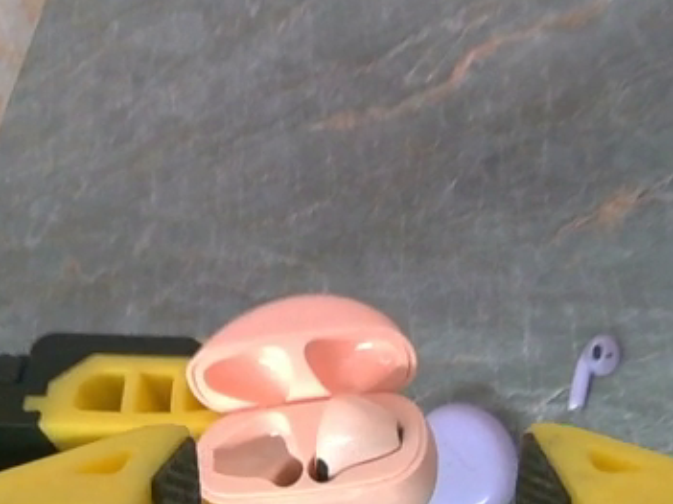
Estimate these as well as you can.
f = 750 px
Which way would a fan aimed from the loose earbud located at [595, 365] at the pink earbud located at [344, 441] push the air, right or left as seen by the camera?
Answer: Left.
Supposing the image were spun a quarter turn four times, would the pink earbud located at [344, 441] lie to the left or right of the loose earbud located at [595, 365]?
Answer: Left.
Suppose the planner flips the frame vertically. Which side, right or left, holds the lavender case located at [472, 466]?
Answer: Right.
